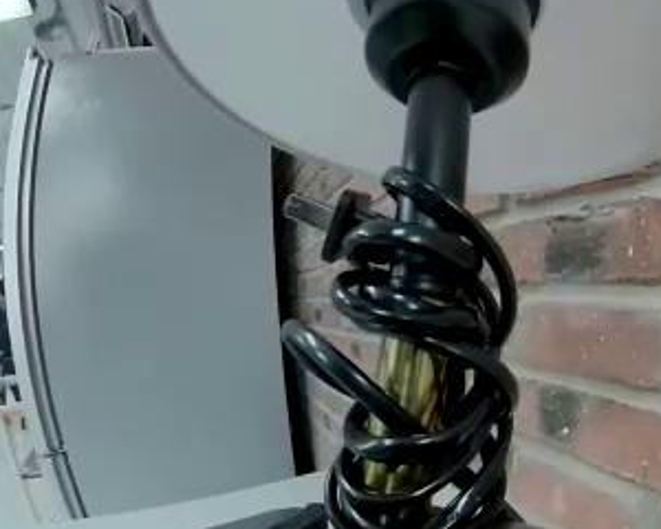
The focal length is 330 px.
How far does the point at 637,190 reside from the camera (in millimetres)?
143

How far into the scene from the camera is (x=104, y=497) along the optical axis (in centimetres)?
53.4

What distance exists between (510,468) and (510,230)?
19.1cm

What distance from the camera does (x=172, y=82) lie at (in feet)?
2.24

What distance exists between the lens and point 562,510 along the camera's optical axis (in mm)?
155

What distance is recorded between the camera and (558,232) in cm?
19.2

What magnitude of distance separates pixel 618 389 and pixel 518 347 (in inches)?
3.17

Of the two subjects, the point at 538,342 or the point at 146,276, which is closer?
the point at 538,342

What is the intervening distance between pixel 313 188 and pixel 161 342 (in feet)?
1.41

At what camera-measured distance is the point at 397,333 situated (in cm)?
7.5

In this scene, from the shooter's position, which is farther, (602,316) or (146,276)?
(146,276)

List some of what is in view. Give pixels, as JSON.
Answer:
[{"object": "coiled black cord", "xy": [399, 433]}]

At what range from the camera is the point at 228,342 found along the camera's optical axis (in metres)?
0.67

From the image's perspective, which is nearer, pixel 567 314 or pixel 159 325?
pixel 567 314

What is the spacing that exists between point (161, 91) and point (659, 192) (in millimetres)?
825

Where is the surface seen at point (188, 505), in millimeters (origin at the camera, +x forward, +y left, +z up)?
(273, 155, -237)

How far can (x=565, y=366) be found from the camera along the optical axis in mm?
178

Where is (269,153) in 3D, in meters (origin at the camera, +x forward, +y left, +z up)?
(0.744, 0.133, 0.246)
